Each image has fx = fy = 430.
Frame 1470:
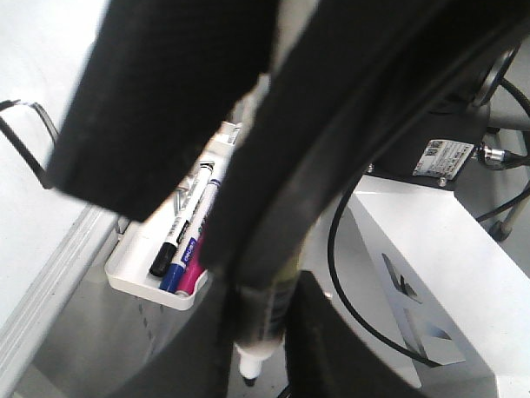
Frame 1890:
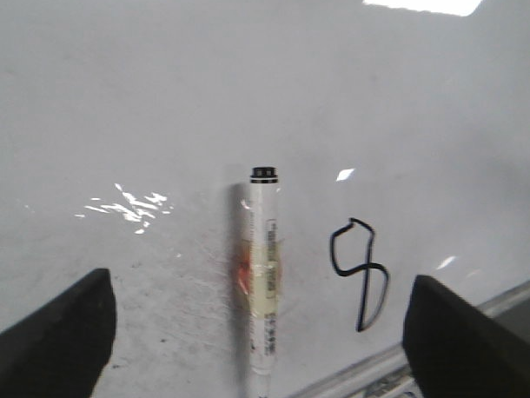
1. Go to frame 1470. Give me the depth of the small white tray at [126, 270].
40.9 cm
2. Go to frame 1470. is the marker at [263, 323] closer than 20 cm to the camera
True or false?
true
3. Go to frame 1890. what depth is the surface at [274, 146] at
27.0 cm
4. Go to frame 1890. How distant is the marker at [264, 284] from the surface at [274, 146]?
8.6 cm
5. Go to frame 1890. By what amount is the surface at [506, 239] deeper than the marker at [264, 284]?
19.0 cm
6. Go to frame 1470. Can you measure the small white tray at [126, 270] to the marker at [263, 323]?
34.1 cm
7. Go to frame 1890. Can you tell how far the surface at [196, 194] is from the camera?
24.2 cm
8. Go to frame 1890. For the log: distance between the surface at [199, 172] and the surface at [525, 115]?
36.7 cm
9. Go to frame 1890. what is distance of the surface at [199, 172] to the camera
24.2 cm
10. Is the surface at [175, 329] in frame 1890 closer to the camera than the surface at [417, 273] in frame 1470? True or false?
true
